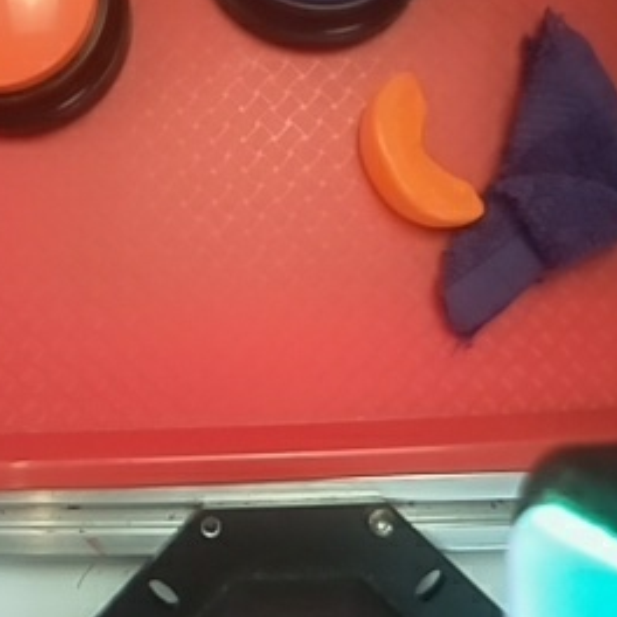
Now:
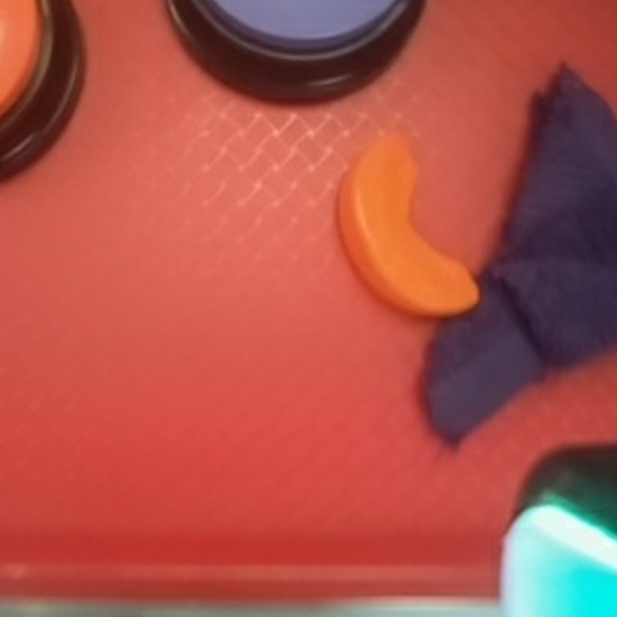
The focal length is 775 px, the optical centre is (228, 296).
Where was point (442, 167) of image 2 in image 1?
[447, 102]
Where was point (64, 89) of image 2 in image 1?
[116, 43]
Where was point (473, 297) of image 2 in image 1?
[479, 210]
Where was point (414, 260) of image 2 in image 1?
[428, 180]
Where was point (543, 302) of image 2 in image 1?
[540, 211]
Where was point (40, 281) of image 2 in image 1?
[101, 213]
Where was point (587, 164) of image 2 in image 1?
[573, 93]
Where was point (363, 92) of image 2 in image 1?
[376, 39]
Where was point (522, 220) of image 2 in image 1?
[519, 143]
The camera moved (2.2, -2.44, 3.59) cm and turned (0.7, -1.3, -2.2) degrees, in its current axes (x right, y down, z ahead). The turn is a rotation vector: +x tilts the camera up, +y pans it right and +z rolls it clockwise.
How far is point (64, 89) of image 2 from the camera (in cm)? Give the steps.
In image 1: (116, 43)
Lens distortion: small
With the camera's turn undone = (116, 43) rotated by (-0.7, 1.3, 2.2) degrees = (144, 50)
Disparity in x = 144 − 64 = 80 px
Pixels from centre = 144 − 228 = -84 px
Depth = (focal length × move right − pixels from centre × move ahead) / disparity = (775 × 2.2 − (-84) × 3.59) / 80 = (1705 − (-301.56)) / 80 = 2006.56 / 80 = 25.1 cm
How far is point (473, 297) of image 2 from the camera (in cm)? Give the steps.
In image 1: (479, 210)
Lens distortion: small
With the camera's turn undone = (479, 210) rotated by (-0.7, 1.3, 2.2) degrees = (501, 229)
Disparity in y = 229 − 297 = -68 px
Pixels from centre = 229 − 296 = -67 px
Depth = (focal length × move down − pixels from centre × move ahead) / disparity = (775 × (-2.44) − (-67) × 3.59) / (-68) = (-1891 − (-240.53)) / (-68) = -1650.47 / (-68) = 24.3 cm
